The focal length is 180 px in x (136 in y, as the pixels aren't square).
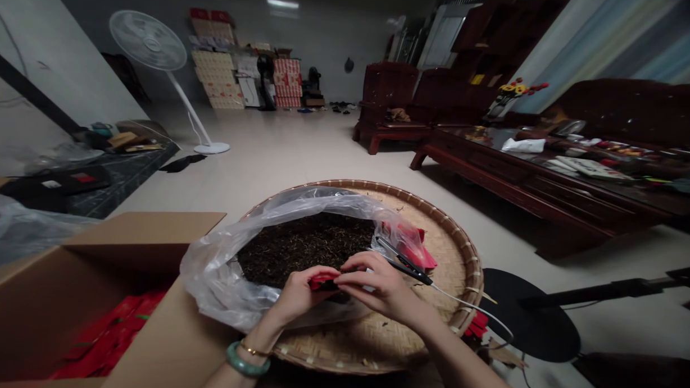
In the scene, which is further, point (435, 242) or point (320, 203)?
point (435, 242)

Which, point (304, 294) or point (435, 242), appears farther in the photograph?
point (435, 242)

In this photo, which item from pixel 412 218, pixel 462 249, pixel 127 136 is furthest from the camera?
pixel 127 136

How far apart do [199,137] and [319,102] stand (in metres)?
3.604

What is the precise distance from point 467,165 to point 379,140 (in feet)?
3.172

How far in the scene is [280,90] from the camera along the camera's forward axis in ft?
12.981

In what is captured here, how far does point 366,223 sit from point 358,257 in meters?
0.220

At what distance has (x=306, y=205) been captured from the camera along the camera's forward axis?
425 millimetres

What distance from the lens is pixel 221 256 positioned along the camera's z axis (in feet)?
1.217

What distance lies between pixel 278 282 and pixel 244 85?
4774 millimetres

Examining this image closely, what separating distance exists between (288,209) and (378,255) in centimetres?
24.0

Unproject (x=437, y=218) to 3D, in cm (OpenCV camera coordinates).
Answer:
(31.5, 10.8, 61.7)

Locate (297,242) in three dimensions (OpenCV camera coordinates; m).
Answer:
(-0.126, 0.171, 0.459)

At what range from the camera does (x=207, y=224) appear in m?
0.576

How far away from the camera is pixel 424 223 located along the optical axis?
639 mm

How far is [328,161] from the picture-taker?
1.883 metres

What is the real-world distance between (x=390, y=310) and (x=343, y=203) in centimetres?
30.4

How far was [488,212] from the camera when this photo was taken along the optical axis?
4.914 ft

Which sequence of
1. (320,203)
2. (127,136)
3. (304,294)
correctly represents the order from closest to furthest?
(304,294)
(320,203)
(127,136)

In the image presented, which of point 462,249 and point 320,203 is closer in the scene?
point 320,203

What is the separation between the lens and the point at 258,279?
0.356 m

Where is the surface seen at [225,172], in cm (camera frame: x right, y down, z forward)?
(-114.2, -27.3, 160.0)

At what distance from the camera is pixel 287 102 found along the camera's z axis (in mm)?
4216
